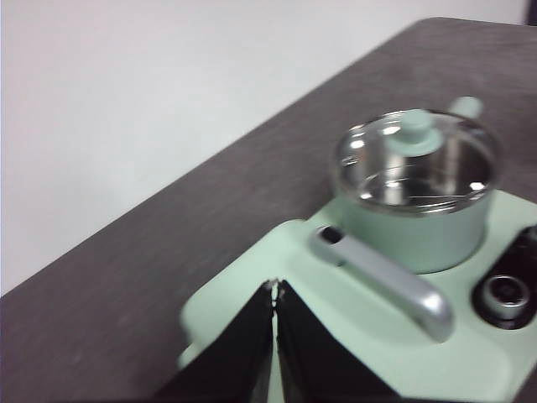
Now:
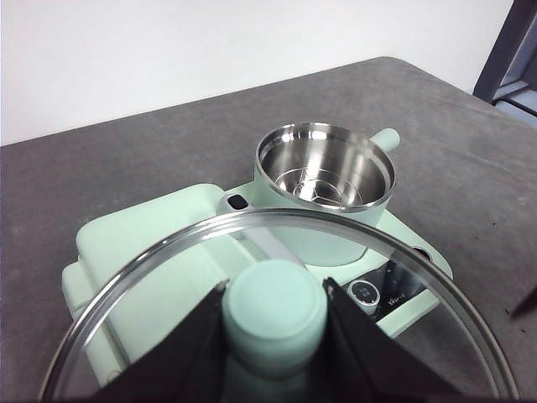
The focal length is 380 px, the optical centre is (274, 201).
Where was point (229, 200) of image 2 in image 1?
[323, 234]
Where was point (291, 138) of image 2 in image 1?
[362, 145]
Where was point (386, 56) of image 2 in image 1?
[420, 20]
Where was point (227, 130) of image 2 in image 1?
[285, 154]
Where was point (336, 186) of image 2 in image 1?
[428, 179]
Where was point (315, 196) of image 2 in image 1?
[408, 196]
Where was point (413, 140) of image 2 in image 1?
[485, 98]
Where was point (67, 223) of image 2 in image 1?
[167, 298]
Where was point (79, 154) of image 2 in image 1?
[156, 224]
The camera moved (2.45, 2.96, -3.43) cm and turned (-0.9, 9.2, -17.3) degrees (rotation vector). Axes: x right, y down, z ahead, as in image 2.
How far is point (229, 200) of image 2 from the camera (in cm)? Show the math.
Same point in image 1: (323, 234)
Lens distortion: small
Without the rotation = (323, 234) rotated by (0.9, -9.2, 17.3) degrees = (252, 232)
Parallax in y = 232 - 200 = 32 px
Pixels from centre = 232 - 201 = 31 px
Depth = (focal length · move down - pixels from centre · move ahead) / parallax = (380 · 2.96 - 31 · (-3.43)) / 32 = (1124.8 - (-106.33)) / 32 = 1231.13 / 32 = 38.5 cm
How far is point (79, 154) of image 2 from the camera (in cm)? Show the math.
Same point in image 1: (156, 224)
Lens distortion: small
Without the rotation = (156, 224) rotated by (0.9, -9.2, 17.3) degrees = (85, 171)
Parallax in y = 171 - 154 = 17 px
Pixels from centre = 171 - 201 = -30 px
Depth = (focal length · move down - pixels from centre · move ahead) / parallax = (380 · 2.96 - (-30) · (-3.43)) / 17 = (1124.8 - 102.9) / 17 = 1021.9 / 17 = 60.1 cm
